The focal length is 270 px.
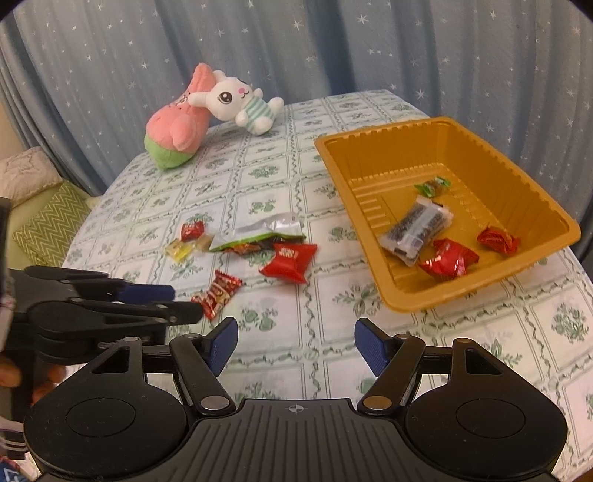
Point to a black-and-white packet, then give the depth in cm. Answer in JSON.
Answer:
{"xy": [416, 230], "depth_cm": 25.6}

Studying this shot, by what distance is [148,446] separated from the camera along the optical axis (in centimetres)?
3.9

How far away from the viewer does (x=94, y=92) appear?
767mm

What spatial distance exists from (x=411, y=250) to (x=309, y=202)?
16.1 centimetres

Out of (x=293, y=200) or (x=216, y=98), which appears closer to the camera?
(x=293, y=200)

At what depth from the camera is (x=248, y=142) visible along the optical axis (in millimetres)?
552

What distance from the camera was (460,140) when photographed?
30.9 cm

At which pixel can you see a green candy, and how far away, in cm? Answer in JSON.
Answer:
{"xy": [431, 185], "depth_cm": 30.9}

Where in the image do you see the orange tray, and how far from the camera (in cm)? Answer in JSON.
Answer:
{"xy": [463, 292], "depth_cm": 16.2}

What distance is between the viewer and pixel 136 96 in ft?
2.560

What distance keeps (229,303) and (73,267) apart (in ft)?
1.264

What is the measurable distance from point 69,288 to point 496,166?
16.92 inches

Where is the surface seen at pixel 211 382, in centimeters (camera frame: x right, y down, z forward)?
(-2.2, 3.3, 6.6)

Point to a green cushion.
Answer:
(48, 222)

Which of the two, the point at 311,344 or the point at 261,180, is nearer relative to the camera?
the point at 311,344

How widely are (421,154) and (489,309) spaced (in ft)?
0.819

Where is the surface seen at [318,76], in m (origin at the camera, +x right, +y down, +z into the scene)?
(0.063, -0.487, 0.635)

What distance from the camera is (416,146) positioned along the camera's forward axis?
0.352 meters

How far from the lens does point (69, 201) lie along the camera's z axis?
97.7 centimetres

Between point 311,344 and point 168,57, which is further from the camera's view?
point 168,57

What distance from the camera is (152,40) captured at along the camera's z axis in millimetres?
626
